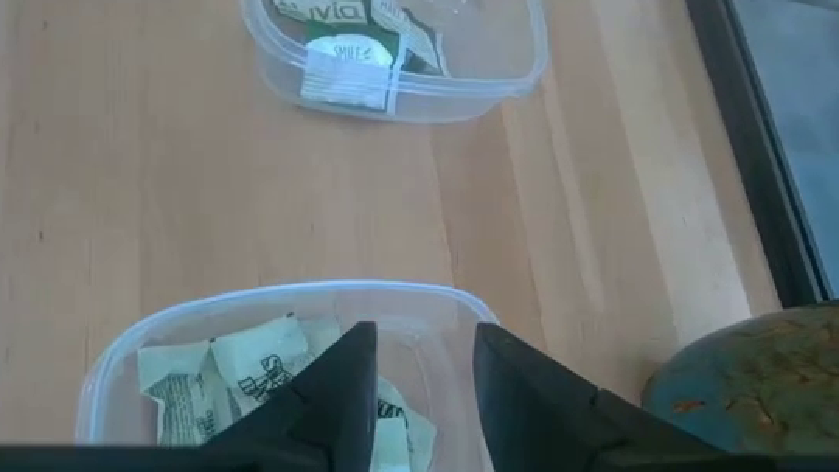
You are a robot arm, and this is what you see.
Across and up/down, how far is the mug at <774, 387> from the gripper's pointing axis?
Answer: 14.0 centimeters right, 5.4 centimeters down
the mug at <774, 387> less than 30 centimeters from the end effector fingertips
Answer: yes
